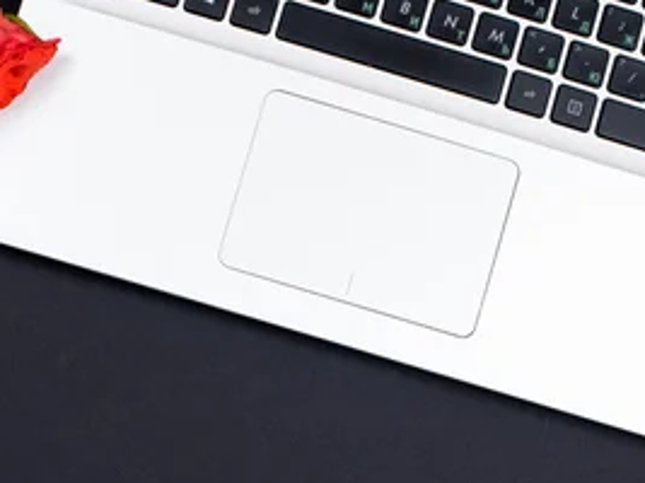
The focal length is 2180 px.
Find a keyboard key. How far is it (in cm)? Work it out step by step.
Location: (392, 51)
Edges: (279, 20), (503, 88)
Span in the image = √((503 − 279)² + (88 − 20)²) = 234 px
Actual span ≈ 8.9 cm
Distance = focal length × actual span / span in the image = 2180 × 8.9 / 234 = 82.9 cm
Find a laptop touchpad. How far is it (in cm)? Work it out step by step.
Location: (370, 213)
Edges: (242, 175), (494, 252)
Span in the image = √((494 − 242)² + (252 − 175)²) = 264 px
Actual span ≈ 10.1 cm
Distance = focal length × actual span / span in the image = 2180 × 10.1 / 264 = 83.4 cm
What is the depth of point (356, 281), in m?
0.83
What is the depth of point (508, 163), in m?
0.83
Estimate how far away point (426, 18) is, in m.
0.82
